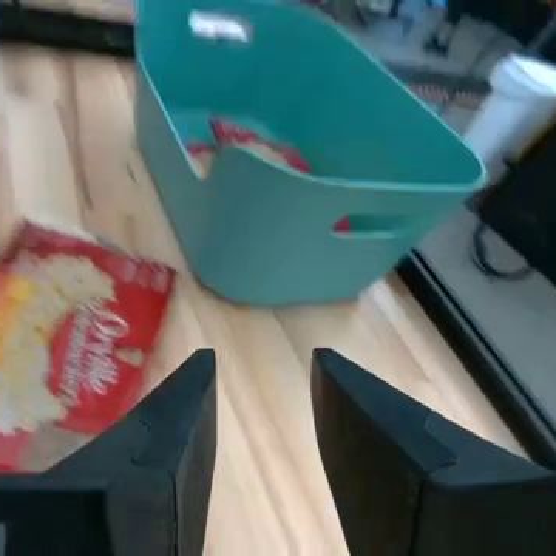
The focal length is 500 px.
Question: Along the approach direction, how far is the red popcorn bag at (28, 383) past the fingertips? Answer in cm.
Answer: 11.7 centimetres

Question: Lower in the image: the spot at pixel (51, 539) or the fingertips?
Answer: the spot at pixel (51, 539)

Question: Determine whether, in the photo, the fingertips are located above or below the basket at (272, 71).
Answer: below

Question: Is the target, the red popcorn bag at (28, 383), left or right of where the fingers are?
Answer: left

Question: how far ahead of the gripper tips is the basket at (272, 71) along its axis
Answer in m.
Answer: 0.427 metres

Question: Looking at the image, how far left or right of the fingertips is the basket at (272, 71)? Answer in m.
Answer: 0.037 metres to the right

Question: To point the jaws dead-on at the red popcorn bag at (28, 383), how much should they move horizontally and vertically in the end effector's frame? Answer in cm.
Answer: 10.6 centimetres to the left; 7.8 centimetres down

